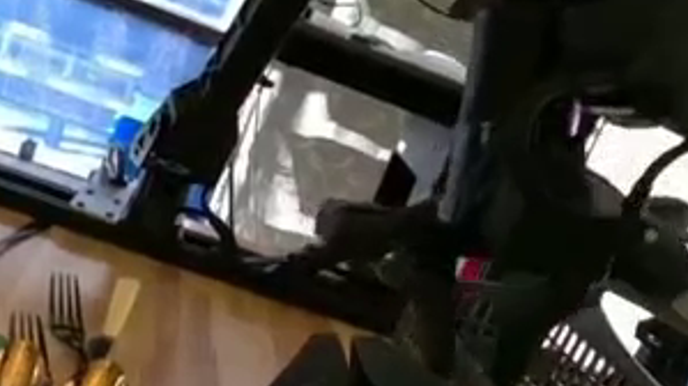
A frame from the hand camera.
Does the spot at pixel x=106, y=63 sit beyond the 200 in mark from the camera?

nope

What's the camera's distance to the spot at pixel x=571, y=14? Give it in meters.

I'd say 0.360 m.

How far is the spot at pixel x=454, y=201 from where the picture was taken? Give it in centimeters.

Maybe 38.8 cm.

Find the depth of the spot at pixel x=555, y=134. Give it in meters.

I'd estimate 0.380 m.

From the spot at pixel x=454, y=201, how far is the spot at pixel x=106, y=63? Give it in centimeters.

approx 325.4 cm

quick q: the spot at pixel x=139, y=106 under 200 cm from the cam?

nope

